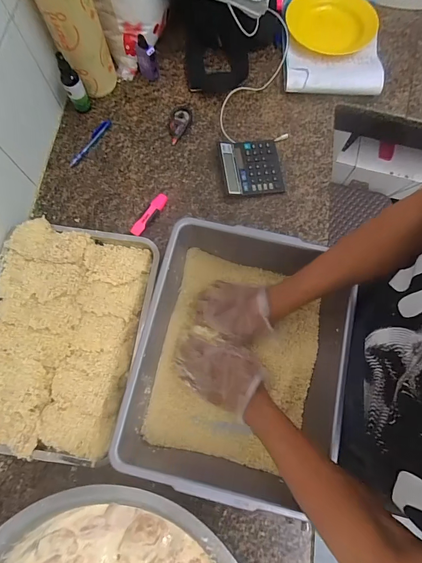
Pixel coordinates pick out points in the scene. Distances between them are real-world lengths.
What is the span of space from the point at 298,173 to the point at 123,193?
37.6cm

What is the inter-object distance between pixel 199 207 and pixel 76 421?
451 mm

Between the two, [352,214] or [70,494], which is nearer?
[70,494]

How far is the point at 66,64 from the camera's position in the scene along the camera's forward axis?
0.627m

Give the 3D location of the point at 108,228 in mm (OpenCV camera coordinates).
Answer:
(-209, -107, 649)

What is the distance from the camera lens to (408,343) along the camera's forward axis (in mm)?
338

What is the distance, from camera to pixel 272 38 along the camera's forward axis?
29.39 inches

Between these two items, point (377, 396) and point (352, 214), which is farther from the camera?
point (352, 214)

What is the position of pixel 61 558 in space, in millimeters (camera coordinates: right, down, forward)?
(-220, 407, 469)

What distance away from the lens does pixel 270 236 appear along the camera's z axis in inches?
20.26

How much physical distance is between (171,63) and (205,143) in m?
0.225

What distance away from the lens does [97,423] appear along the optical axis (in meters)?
0.510

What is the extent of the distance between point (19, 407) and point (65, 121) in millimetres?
592

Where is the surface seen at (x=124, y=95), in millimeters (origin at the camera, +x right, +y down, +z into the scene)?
(-202, -432, 743)

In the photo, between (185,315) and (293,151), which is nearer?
(185,315)

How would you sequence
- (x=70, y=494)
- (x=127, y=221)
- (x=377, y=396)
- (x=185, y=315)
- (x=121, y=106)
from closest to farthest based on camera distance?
(x=377, y=396)
(x=70, y=494)
(x=185, y=315)
(x=127, y=221)
(x=121, y=106)

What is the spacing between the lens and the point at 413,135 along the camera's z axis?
0.774 meters

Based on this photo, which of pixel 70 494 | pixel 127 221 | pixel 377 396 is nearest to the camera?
pixel 377 396

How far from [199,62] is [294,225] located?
0.439 meters

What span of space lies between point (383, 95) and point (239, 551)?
3.170 ft

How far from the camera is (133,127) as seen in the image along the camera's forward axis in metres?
0.714

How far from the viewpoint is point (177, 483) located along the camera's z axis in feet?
1.386

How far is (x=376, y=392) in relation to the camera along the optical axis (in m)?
0.352
